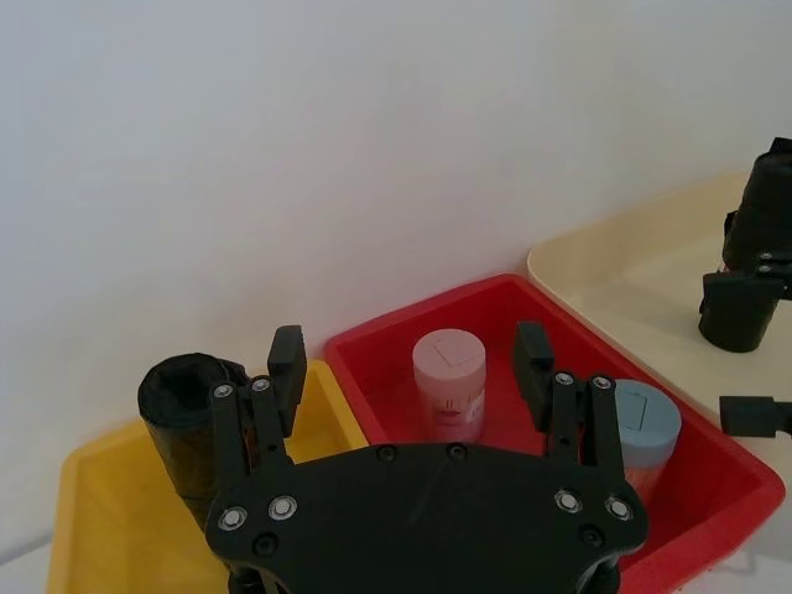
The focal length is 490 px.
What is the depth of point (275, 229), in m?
0.31
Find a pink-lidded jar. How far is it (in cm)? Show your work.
Position in the image: (449, 358)
Endpoints: (417, 385), (484, 385)
Size in the image = 484 − 417 = 67 px
True size ≈ 4.6 cm
Distance = focal length × true size / size in the image = 490 × 4.6 / 67 = 33.6 cm
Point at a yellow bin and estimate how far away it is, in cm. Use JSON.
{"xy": [128, 537], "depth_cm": 32.9}
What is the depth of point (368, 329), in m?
0.39
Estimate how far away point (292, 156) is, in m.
0.30
